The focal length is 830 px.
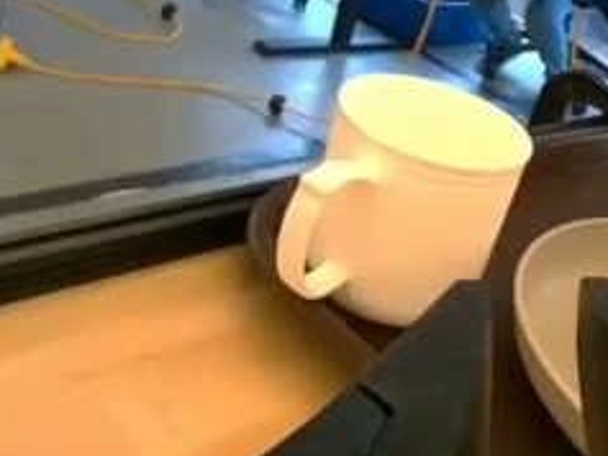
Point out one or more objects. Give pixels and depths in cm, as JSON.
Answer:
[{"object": "mug", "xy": [416, 193], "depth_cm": 32.2}]

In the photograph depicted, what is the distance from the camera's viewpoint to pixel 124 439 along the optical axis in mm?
294

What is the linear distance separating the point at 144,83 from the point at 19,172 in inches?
24.83

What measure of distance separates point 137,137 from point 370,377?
221.1cm

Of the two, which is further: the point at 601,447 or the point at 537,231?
the point at 537,231

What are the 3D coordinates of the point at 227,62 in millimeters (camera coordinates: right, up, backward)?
(-244, 547, -2774)

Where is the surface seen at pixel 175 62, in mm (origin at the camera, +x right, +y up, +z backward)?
(-394, 525, -2684)

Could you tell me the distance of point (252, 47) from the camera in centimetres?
294.0

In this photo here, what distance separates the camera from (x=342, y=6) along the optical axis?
3120 mm

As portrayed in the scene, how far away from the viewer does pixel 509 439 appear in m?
0.317

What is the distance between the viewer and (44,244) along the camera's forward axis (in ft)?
1.134

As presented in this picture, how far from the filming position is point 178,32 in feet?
9.586

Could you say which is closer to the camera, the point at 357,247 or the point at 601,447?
the point at 601,447

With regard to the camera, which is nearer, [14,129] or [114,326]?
[114,326]

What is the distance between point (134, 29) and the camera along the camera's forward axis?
9.288 ft

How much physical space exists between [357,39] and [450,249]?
3002 millimetres

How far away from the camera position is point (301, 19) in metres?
3.324

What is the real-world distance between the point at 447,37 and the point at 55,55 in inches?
61.86
